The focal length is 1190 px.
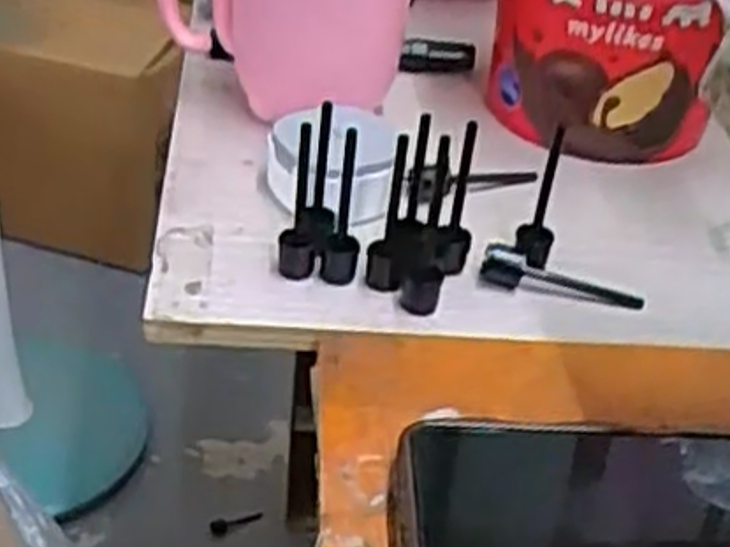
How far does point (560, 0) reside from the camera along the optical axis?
20.31 inches

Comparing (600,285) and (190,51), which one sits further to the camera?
(190,51)

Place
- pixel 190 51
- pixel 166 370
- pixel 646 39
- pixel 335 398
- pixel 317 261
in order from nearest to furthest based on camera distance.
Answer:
pixel 335 398
pixel 317 261
pixel 646 39
pixel 190 51
pixel 166 370

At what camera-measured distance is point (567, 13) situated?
0.515 meters

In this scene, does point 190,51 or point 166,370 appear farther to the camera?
point 166,370

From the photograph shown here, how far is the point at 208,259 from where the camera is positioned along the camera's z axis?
0.467 meters

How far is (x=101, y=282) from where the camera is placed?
1634 millimetres

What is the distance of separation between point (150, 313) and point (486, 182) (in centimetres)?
17.3

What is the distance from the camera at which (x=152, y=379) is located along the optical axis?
1497 mm

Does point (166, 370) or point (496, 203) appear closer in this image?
point (496, 203)

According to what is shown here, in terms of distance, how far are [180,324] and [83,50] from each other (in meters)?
1.199

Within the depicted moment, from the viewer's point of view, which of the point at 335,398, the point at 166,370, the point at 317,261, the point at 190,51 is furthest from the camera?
the point at 166,370

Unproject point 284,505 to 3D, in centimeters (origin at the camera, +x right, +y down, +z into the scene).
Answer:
(-8.9, 25.5, 128.8)

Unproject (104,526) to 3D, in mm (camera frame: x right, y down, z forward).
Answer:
(-288, 280, 1287)

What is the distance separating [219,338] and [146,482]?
36.49 inches

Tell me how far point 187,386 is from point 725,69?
3.824ft

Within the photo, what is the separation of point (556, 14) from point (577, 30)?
0.012 metres

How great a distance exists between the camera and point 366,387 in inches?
15.97

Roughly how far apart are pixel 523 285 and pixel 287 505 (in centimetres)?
85.2

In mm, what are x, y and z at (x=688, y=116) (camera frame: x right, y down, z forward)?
(144, -69, 542)

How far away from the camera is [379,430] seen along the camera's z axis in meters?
0.391

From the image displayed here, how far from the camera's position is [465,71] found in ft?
1.994

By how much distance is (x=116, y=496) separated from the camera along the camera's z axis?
4.255 feet
